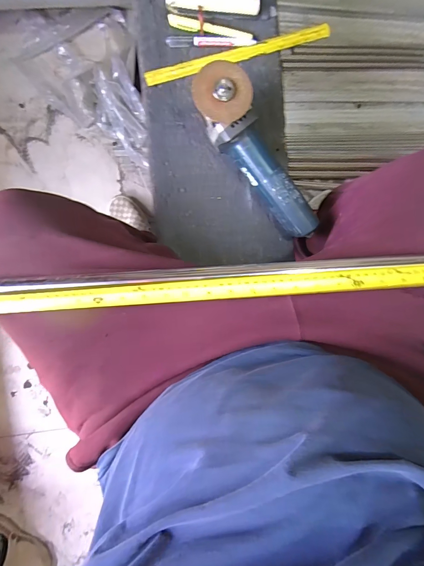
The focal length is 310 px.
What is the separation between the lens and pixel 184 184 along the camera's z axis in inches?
21.55

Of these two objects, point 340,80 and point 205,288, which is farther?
point 340,80

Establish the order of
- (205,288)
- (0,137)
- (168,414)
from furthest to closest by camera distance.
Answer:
(0,137) → (205,288) → (168,414)

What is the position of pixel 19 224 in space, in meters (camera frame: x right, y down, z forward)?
(-0.234, -0.071, 0.377)

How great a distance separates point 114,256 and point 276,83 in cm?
42.1

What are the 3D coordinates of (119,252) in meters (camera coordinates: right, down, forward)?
(-0.126, -0.041, 0.422)

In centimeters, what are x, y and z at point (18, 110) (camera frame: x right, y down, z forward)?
(-52.8, -47.0, 84.9)

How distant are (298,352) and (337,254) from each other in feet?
0.550

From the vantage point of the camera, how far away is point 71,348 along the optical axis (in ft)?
1.220

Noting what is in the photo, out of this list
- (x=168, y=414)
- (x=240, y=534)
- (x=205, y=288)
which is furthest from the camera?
(x=205, y=288)

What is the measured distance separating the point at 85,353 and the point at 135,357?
0.060 meters

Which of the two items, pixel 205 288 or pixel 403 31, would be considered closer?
pixel 205 288

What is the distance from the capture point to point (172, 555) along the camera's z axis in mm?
219

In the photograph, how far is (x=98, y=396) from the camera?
1.217 ft

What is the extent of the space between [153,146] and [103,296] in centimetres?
30.2

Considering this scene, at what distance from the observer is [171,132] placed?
53.2cm

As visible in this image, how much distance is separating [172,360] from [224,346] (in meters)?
0.065

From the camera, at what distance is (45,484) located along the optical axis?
95.5 cm

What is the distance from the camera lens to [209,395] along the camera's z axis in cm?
29.3

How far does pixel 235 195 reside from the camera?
558 millimetres

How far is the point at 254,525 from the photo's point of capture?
224 millimetres

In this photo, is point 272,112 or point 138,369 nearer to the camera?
point 138,369

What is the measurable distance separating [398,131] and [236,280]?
3.258ft
